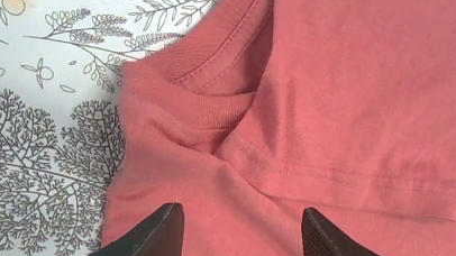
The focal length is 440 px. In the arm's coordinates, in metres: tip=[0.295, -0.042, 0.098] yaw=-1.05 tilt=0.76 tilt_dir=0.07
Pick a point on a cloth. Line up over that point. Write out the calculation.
Cloth: at (384, 74)
Going straight down, the gripper lands at: (185, 172)
Offset right in the picture ~ 0.117 m
Offset up in the picture ~ 0.046 m
Picture right, in the arm's axes = (cos(yaw), sin(yaw)) = (cos(-1.05), sin(-1.05)) = (0.498, -0.867)
Picture up, in the arm's axes = (-sin(yaw), cos(yaw)) = (0.867, 0.498)
Move = offset right * picture right + offset up * picture up = 0.117 * (0.498, -0.867) + 0.046 * (0.867, 0.498) = (0.098, -0.079) m
Target = tip + move = (0.295, -0.042) + (0.098, -0.079) = (0.393, -0.121) m
Length of the move = sqrt(0.098**2 + (-0.079)**2) = 0.126 m
Lined up before the move (within 0.02 m)? 0.126 >= 0.02, so no
